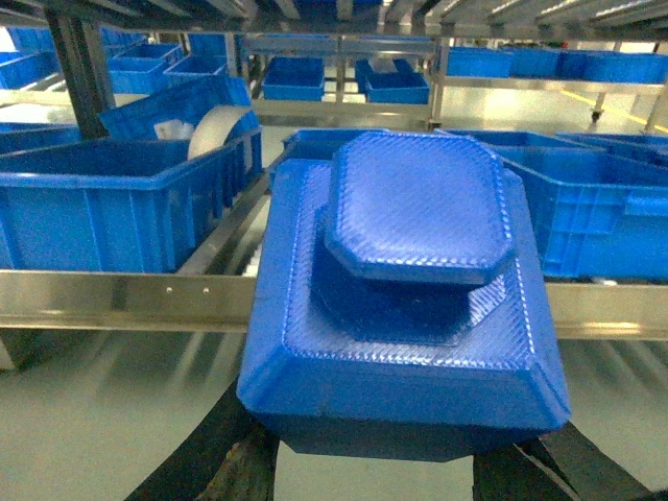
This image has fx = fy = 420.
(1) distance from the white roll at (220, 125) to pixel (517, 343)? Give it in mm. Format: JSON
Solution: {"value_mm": 1035}
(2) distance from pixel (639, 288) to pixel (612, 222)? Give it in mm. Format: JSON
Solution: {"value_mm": 111}
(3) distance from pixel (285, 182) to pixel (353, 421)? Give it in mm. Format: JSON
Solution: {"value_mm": 42}
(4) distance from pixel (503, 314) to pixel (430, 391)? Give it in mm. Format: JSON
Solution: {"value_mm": 16}
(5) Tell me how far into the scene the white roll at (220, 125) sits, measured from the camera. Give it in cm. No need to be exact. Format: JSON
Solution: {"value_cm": 99}
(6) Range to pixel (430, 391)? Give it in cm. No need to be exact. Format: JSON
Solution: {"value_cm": 6}
